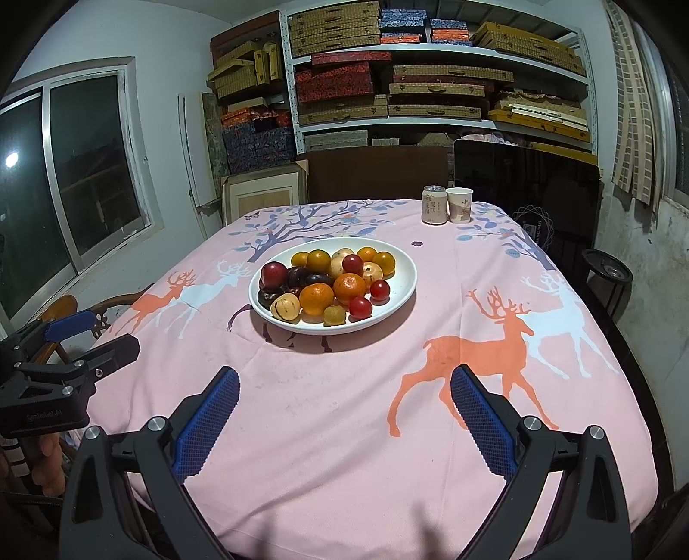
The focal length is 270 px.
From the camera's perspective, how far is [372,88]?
1084mm

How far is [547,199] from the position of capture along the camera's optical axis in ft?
3.685

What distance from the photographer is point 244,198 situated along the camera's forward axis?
1.585m

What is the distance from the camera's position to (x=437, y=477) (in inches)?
6.66

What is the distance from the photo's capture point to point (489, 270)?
0.405m

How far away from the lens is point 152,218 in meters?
1.233

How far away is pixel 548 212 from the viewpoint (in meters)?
1.153

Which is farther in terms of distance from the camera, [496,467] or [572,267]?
[572,267]

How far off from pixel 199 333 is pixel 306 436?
0.809 ft

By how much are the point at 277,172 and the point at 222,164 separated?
1.713ft

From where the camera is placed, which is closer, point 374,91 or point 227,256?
point 227,256

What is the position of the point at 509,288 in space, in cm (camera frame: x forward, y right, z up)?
(37.0, 26.3, 0.9)

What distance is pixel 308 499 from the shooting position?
6.42 inches

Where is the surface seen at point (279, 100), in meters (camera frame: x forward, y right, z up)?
(1.702, -0.544, 1.581)

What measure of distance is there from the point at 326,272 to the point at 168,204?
1.455 meters

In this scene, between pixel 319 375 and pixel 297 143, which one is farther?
pixel 297 143

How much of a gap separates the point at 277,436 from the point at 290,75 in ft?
5.766

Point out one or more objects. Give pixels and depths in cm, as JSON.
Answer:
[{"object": "paper cup", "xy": [460, 205], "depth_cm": 58.6}, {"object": "white bowl", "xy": [401, 263], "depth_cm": 42.5}, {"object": "drink can", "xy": [434, 205], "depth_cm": 59.4}]
